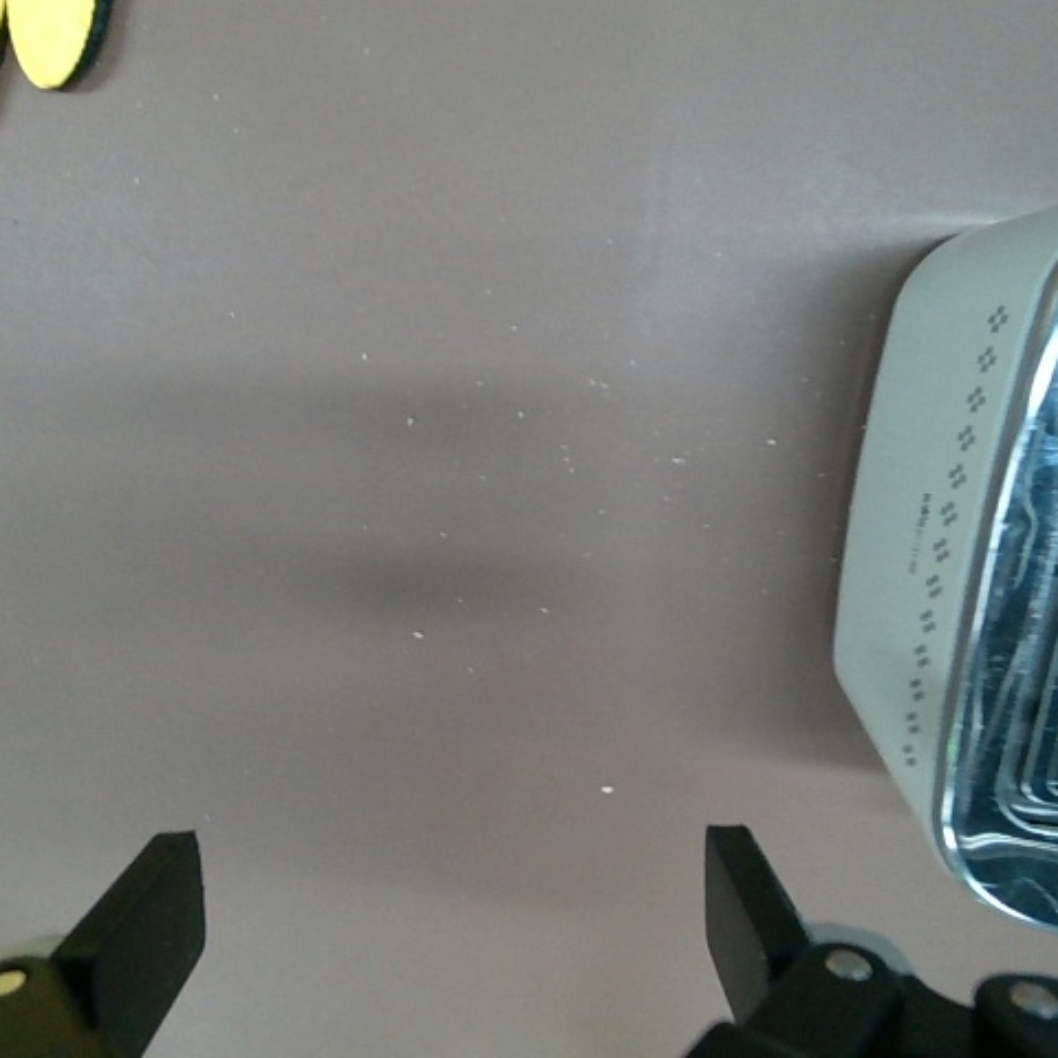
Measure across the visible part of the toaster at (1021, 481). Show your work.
Physical size ≈ 24.3 cm
Opposite edges: (1021, 217), (1021, 920)
Size in the image = 920 - 217 = 703 px
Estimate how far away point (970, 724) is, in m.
0.28
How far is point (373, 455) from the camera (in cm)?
46.7
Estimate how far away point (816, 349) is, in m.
0.42
